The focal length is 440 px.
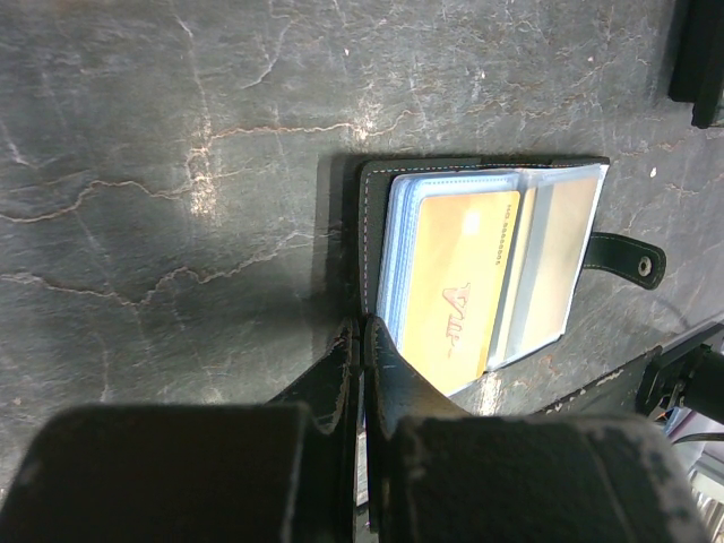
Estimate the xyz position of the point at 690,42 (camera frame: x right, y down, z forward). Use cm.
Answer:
(16.8, -12.0, 22.9)

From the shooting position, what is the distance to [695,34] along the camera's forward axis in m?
0.227

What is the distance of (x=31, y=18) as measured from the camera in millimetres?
83

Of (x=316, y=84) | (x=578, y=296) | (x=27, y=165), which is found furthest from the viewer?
(x=578, y=296)

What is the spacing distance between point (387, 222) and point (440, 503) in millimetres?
119

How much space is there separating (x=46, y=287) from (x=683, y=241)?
40.3 centimetres

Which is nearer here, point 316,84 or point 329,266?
point 316,84

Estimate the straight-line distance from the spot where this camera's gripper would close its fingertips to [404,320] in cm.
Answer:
1.7

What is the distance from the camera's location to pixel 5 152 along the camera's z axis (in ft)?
0.284

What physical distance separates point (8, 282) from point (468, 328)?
0.494 feet

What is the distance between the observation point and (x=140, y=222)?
0.106 meters

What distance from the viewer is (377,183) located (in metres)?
0.138

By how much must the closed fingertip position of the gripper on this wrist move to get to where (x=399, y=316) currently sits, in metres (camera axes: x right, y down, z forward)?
(0.013, -0.004, 0.007)

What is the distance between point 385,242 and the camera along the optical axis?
146 millimetres

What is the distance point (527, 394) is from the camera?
0.263 meters

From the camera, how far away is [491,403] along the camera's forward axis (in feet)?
0.786

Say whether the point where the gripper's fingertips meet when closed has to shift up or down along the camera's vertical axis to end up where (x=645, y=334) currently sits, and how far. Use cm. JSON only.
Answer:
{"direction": "down", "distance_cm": 3.1}

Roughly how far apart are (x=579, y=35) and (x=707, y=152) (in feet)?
0.657

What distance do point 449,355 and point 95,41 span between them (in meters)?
0.152

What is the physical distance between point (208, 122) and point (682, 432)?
1.998 feet

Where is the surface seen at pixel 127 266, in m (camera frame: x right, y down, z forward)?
(-0.059, -0.002, 0.107)

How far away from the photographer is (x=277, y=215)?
0.416 ft

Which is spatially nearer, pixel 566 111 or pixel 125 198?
pixel 125 198

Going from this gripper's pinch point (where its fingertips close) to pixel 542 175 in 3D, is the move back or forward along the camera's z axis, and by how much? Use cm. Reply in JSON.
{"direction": "forward", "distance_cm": 3.3}

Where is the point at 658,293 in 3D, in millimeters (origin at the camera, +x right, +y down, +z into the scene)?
(230, 16, 347)

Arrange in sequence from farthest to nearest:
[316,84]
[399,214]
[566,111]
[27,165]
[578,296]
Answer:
[578,296] → [566,111] → [399,214] → [316,84] → [27,165]

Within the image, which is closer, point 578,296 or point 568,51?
point 568,51
